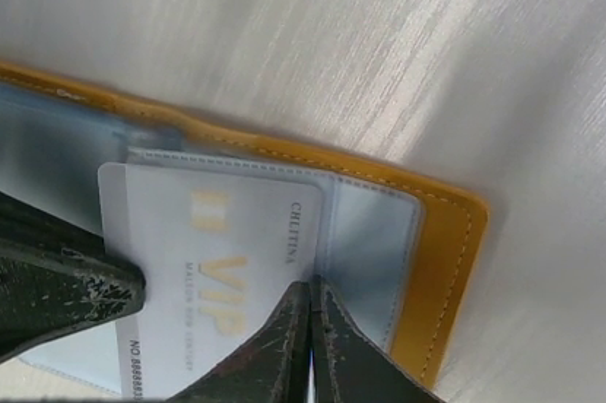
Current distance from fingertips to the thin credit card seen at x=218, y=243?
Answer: 2.8 centimeters
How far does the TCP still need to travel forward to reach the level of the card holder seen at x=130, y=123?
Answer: 3.3 centimeters
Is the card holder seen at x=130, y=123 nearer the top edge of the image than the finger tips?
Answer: yes
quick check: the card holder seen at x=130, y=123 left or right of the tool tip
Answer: left
